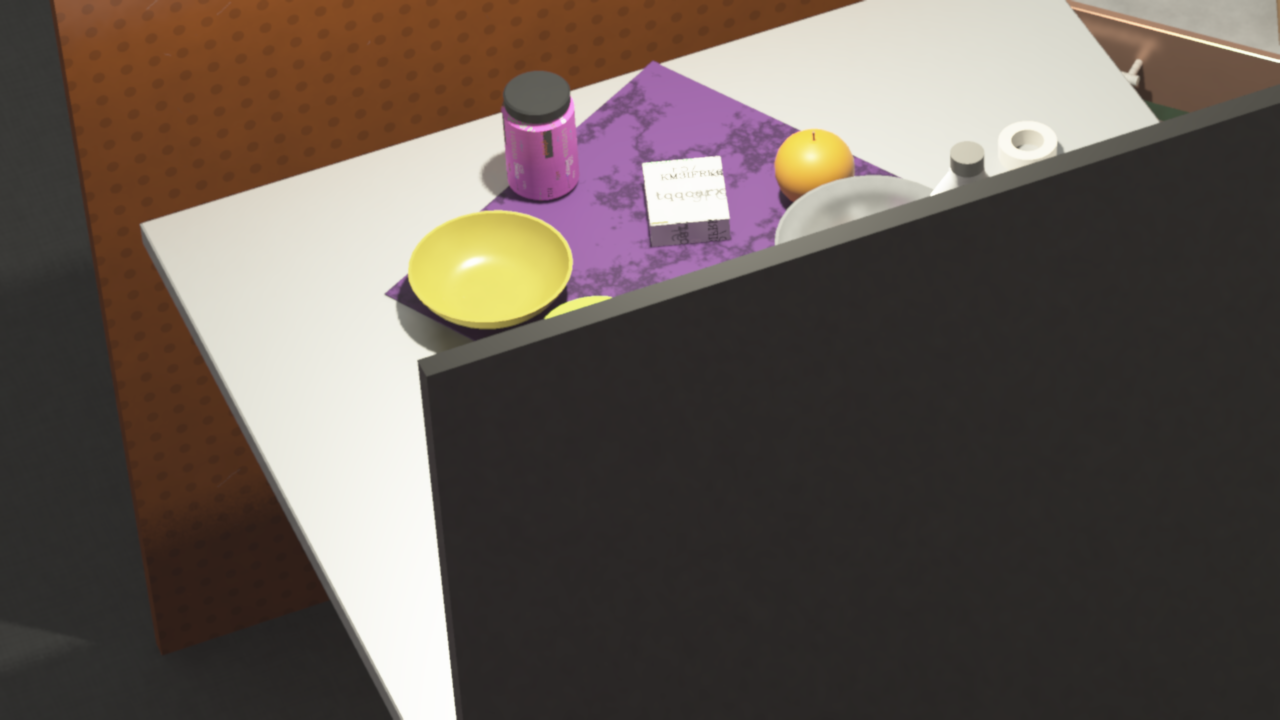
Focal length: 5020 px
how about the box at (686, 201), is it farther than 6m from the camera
No.

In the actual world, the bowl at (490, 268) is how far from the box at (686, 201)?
My estimate is 0.20m.

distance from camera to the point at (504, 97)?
Roughly 4.74m from the viewpoint.

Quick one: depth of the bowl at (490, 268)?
About 4.73m.

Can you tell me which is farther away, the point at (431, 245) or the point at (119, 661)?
That's the point at (119, 661).

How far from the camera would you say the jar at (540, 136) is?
Estimated at 4.74m.

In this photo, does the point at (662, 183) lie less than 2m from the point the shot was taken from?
No.

